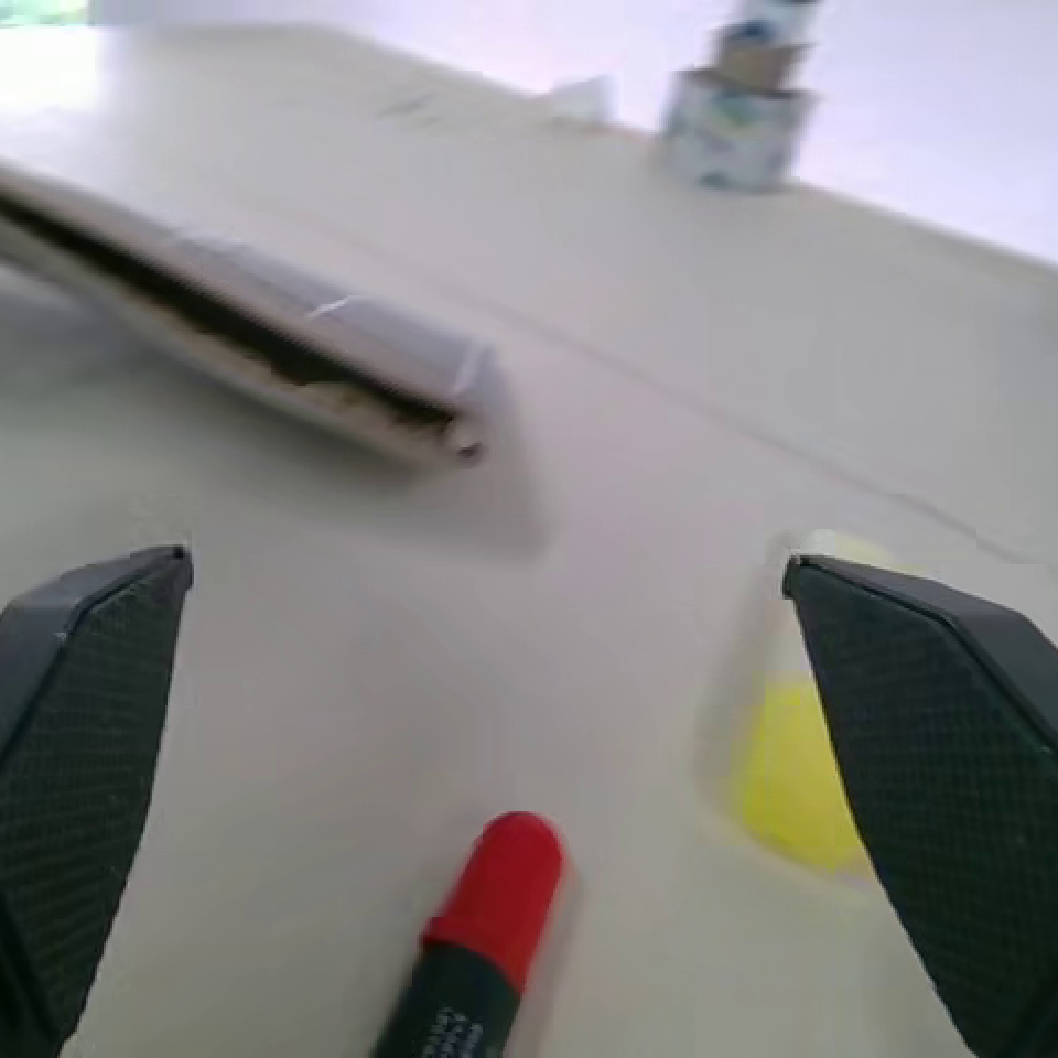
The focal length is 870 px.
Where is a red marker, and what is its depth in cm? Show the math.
Pixel: (459, 1003)
Edge pixels: (428, 924), (529, 967)
Size in pixels = sqrt((529 - 428)**2 + (967 - 924)**2) = 110 px
Real size ~ 1.6 cm
Depth = focal length * real size / size in pixels = 870 * 1.6 / 110 = 12.7 cm
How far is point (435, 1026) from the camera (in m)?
0.123
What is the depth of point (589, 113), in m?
0.653
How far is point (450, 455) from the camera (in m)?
0.217
